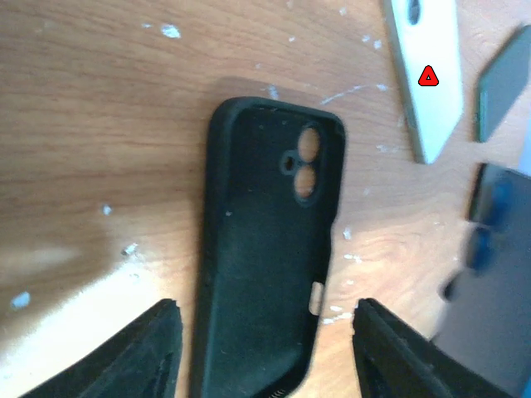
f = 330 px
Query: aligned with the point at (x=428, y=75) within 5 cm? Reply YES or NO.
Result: NO
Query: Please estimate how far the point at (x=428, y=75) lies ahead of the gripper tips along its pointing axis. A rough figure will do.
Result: 16 cm
